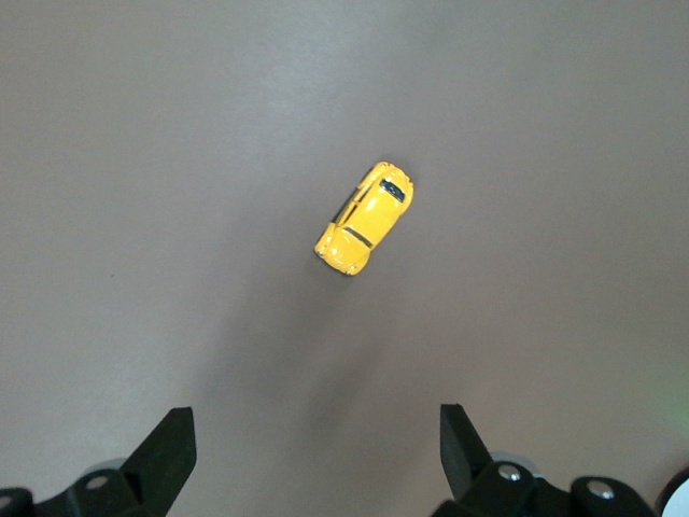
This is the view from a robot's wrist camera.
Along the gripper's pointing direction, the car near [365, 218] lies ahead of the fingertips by 21.0 centimetres.
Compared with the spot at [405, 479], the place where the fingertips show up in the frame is higher.
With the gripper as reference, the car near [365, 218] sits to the right.
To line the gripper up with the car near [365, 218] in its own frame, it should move 2.9 centimetres right and 7.3 centimetres up.
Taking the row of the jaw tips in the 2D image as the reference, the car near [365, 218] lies above it.
